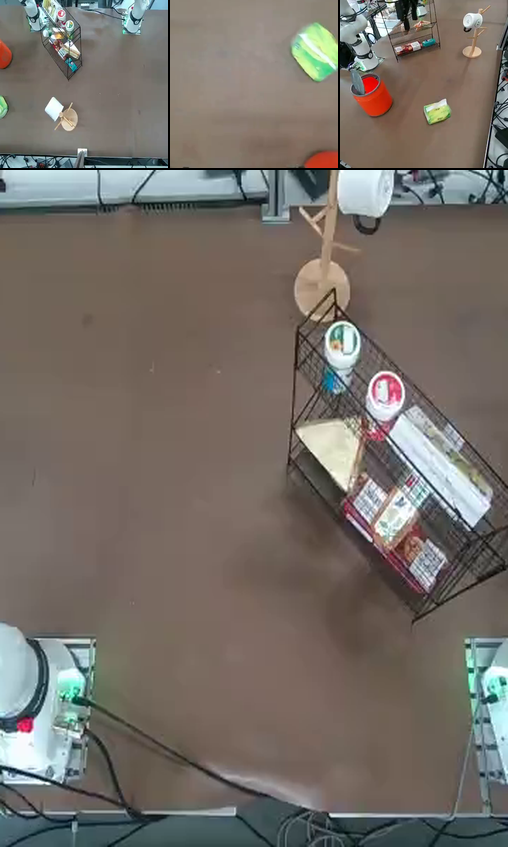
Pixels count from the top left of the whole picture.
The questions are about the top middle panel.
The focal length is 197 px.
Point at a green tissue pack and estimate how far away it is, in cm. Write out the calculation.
Position in the image: (318, 52)
Opposite edges: (300, 29), (333, 72)
Size in pixels = sqrt((333 - 300)^2 + (72 - 29)^2) = 54 px
Physical size ≈ 14.2 cm
Distance = focal length * physical size / size in pixels = 197 * 14.2 / 54 = 51.8 cm
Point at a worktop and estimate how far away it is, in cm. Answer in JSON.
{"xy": [220, 87], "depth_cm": 59.4}
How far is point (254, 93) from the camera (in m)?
0.592
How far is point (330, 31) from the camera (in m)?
0.553
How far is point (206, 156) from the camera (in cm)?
63.3
